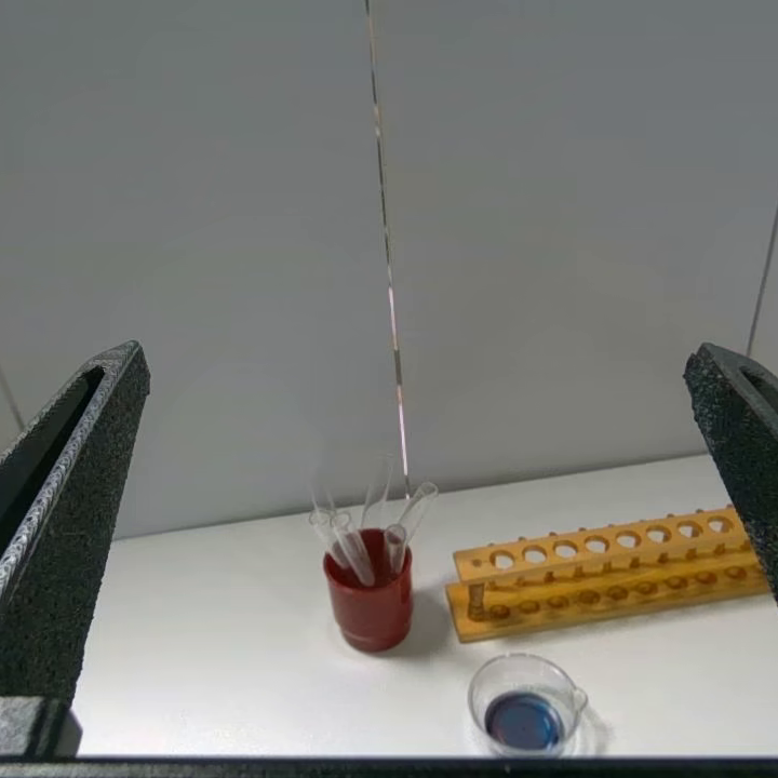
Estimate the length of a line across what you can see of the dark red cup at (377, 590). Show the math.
Real size ≈ 7.3 cm
Endpoints: (330, 590), (411, 590)
Size in the image = 411 - 330 = 81 px
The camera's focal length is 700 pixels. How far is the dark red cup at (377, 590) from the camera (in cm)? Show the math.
Depth = focal length * real size / size in the image = 700 * 7.3 / 81 = 63.1 cm
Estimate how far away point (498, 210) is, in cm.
67.5
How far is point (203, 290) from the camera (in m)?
0.685
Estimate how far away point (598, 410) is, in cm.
80.6
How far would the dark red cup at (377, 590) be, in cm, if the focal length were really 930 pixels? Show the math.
Depth = focal length * real size / size in the image = 930 * 7.3 / 81 = 83.8 cm
